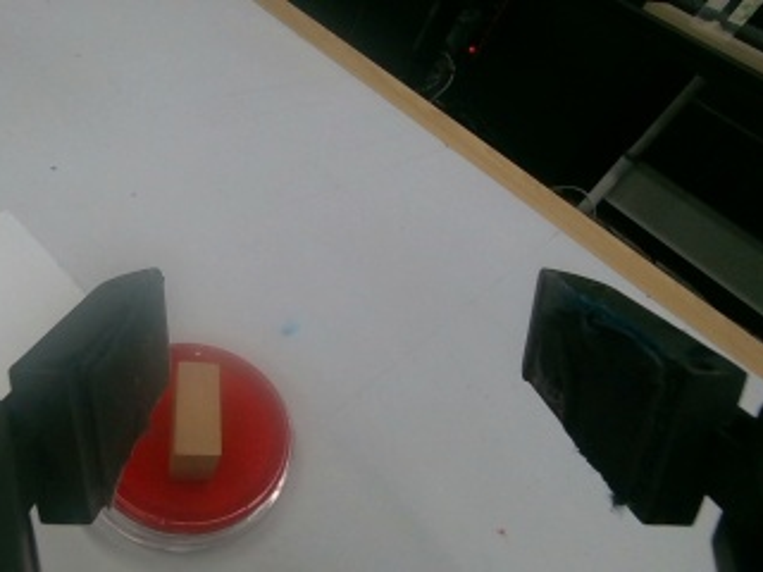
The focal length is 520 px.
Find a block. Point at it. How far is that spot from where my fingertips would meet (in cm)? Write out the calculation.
Where the fingertips would meet: pixel (347, 315), depth ~ 11.2 cm
Block: pixel (194, 420), depth ~ 17.1 cm
Forward = object depth - fingertip depth = 17.1 - 11.2 = 5.9 cm
Right of the fingertips ~ -4.6 cm
Down from the fingertips ~ 3.8 cm
Distance = sqrt(forward**2 + right**2 + down**2) = sqrt(5.9**2 + (-4.6)**2 + 3.8**2) = 8.4 cm
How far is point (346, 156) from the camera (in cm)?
39.3
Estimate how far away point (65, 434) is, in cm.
6.5
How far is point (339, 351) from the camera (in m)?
0.26
